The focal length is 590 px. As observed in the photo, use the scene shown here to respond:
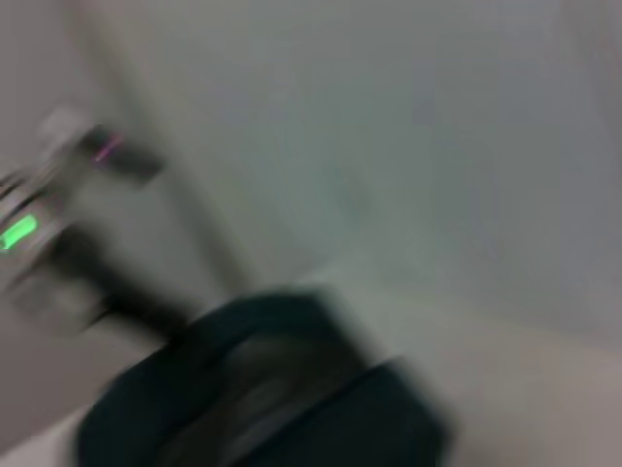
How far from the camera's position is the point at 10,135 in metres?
1.14

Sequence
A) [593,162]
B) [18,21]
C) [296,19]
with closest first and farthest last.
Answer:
[593,162], [296,19], [18,21]

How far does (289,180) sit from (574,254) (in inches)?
16.57

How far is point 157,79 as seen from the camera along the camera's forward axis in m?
0.97

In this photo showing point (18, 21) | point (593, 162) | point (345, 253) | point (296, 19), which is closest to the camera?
point (593, 162)

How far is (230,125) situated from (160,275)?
59.6 cm

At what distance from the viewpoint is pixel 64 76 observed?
1132 millimetres

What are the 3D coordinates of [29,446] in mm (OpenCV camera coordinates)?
(-386, 282, 795)

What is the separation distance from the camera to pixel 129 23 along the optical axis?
0.93 m

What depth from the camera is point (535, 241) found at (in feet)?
1.74

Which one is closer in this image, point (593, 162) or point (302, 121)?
point (593, 162)

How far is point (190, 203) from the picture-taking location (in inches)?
49.85

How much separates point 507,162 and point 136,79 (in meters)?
0.77

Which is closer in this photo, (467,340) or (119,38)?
(467,340)

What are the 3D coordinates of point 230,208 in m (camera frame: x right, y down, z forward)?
(-0.159, -0.049, 1.074)

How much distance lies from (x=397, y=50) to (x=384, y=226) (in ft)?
0.80

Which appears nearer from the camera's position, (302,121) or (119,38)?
(302,121)

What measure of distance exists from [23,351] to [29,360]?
26 mm

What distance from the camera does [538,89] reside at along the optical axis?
0.43m

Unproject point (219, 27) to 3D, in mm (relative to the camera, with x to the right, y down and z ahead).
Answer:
(-121, -255, 728)

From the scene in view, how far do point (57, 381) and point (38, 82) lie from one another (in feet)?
2.30

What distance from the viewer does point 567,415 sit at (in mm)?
500

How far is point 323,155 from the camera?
0.72 metres
